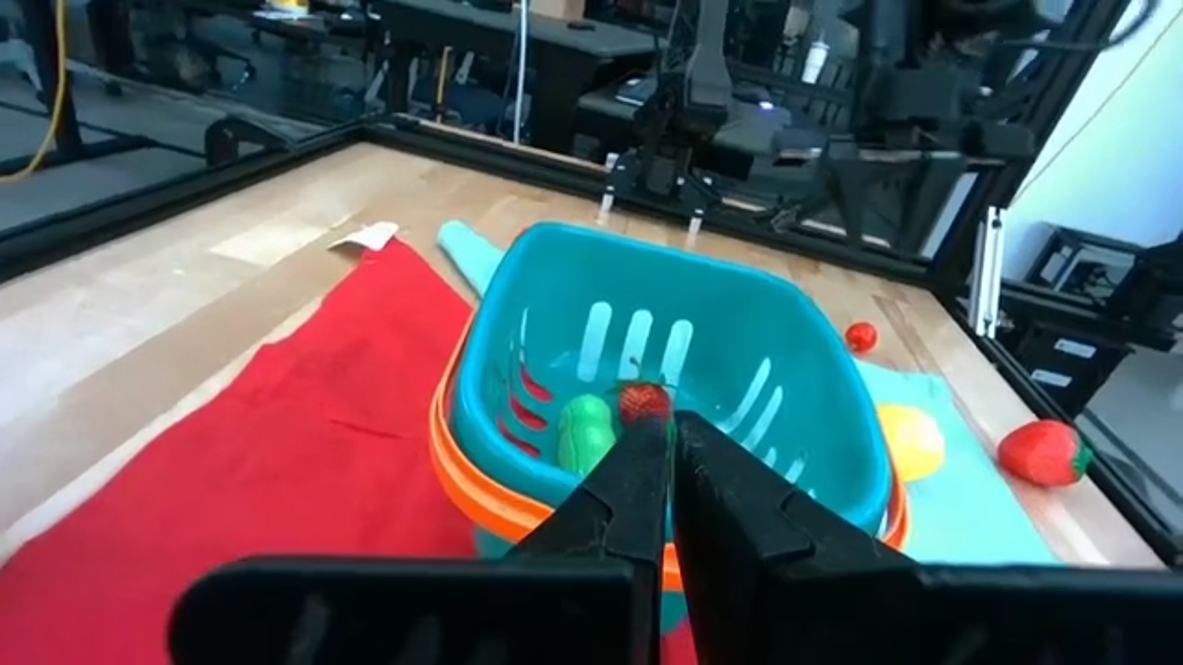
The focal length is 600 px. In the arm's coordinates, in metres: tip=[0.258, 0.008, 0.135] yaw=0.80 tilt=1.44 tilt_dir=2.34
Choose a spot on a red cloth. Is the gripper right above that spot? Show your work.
Red cloth: pixel (289, 471)
Where the gripper would land: below the picture
Gap right in the picture: about -0.116 m
Gap up in the picture: about 0.115 m
Picture right, in the arm's axes = (cos(yaw), sin(yaw)) = (cos(0.80), sin(0.80)) = (0.697, 0.717)
Picture up, in the arm's axes = (-sin(yaw), cos(yaw)) = (-0.717, 0.697)
Move = gap right * picture right + gap up * picture up = -0.116 * (0.697, 0.717) + 0.115 * (-0.717, 0.697) = (-0.163, -0.003) m
New position = tip + move = (0.258, 0.008) + (-0.163, -0.003) = (0.095, 0.005) m
Length of the move = sqrt((-0.163)^2 + (-0.003)^2) = 0.163 m
Lined up (within 0.02 m)? 0.163 >= 0.02, so no
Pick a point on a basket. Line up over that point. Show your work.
Basket: pixel (610, 307)
Where the gripper would land: below the picture
Gap right in the picture: about 0.019 m
Gap up in the picture: about 0.254 m
Picture right, in the arm's axes = (cos(yaw), sin(yaw)) = (cos(0.80), sin(0.80)) = (0.697, 0.717)
Picture up, in the arm's axes = (-sin(yaw), cos(yaw)) = (-0.717, 0.697)
Move = gap right * picture right + gap up * picture up = 0.019 * (0.697, 0.717) + 0.254 * (-0.717, 0.697) = (-0.169, 0.191) m
New position = tip + move = (0.258, 0.008) + (-0.169, 0.191) = (0.089, 0.199) m
Length of the move = sqrt((-0.169)^2 + 0.191^2) = 0.255 m
Lined up already (within 0.02 m)? 0.255 >= 0.02, so no
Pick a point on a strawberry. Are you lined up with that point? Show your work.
Strawberry: pixel (1045, 453)
Where the gripper would land: below the picture
Gap right in the picture: about 0.314 m
Gap up in the picture: about 0.220 m
Picture right, in the arm's axes = (cos(yaw), sin(yaw)) = (cos(0.80), sin(0.80)) = (0.697, 0.717)
Picture up, in the arm's axes = (-sin(yaw), cos(yaw)) = (-0.717, 0.697)
Move = gap right * picture right + gap up * picture up = 0.314 * (0.697, 0.717) + 0.220 * (-0.717, 0.697) = (0.061, 0.378) m
New position = tip + move = (0.258, 0.008) + (0.061, 0.378) = (0.319, 0.386) m
Length of the move = sqrt(0.061^2 + 0.378^2) = 0.383 m
Lined up (within 0.02 m)? 0.383 >= 0.02, so no
